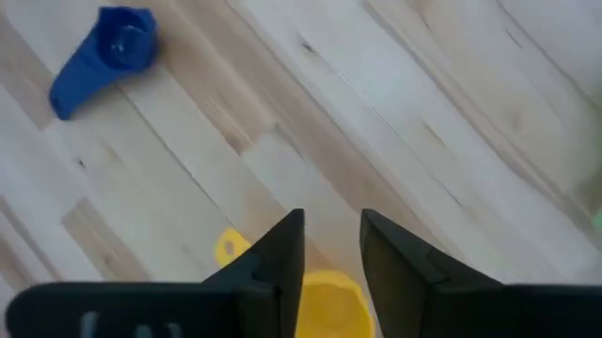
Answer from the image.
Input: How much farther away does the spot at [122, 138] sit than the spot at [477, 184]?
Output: I'd say 43 mm.
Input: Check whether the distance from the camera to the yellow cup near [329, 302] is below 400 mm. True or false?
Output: True.
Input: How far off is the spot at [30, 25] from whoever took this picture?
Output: Approximately 284 mm.
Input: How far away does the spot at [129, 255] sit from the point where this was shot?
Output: It's roughly 277 mm from the lens.
